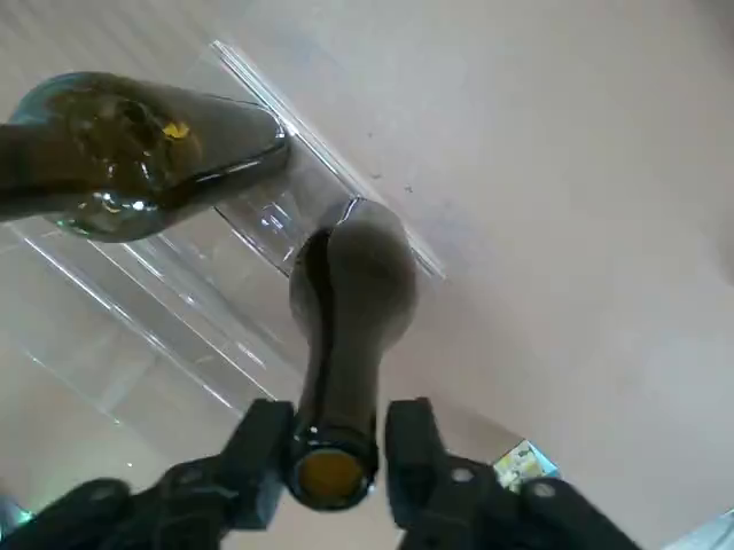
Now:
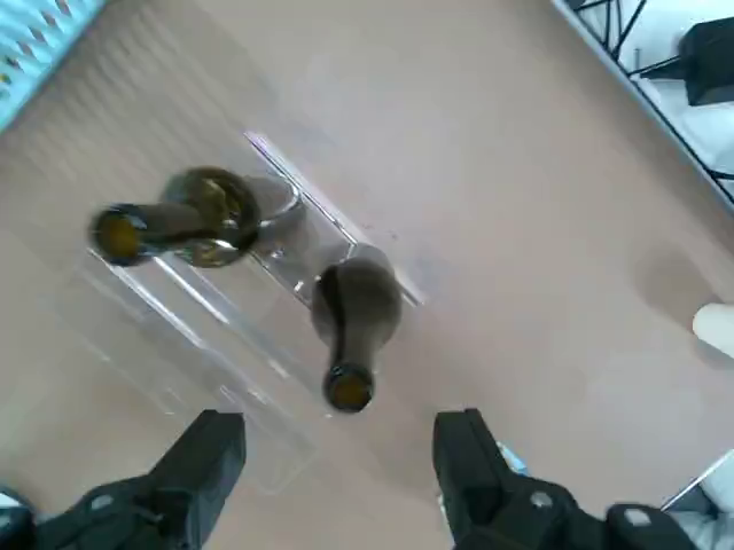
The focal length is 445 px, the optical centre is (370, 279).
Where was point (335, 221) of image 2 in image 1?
[333, 169]
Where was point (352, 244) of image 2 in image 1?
[353, 199]
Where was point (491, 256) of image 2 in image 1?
[534, 218]
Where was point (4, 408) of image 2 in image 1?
out of view
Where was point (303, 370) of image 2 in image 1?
[292, 353]
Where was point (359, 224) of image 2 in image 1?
[365, 172]
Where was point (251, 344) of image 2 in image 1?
[228, 320]
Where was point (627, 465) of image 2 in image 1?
[678, 474]
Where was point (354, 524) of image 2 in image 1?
[352, 523]
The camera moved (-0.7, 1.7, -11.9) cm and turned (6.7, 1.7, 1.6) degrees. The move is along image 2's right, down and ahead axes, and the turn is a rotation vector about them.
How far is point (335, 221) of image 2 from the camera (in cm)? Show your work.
Same point in image 1: (333, 169)
Lens distortion: small
Corrected for the turn = (333, 169) rotated by (-6.7, -1.7, -1.6) degrees = (318, 224)
Disparity in x = 318 - 335 = -17 px
Pixels from centre = 318 - 370 = -52 px
Depth = (focal length · move right - pixels from centre · move ahead) / disparity = (445 · (-0.7) - (-52) · (-11.9)) / (-17) = (-311.5 - 618.8) / (-17) = -930.3 / (-17) = 54.7 cm
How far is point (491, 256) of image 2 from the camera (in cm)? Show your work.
Same point in image 1: (534, 218)
Lens distortion: small
Corrected for the turn = (534, 218) rotated by (-6.7, -1.7, -1.6) degrees = (517, 266)
Disparity in x = 517 - 491 = 26 px
Pixels from centre = 517 - 370 = 147 px
Depth = (focal length · move right - pixels from centre · move ahead) / disparity = (445 · (-0.7) - 147 · (-11.9)) / 26 = (-311.5 - (-1749.3)) / 26 = 1437.8 / 26 = 55.3 cm
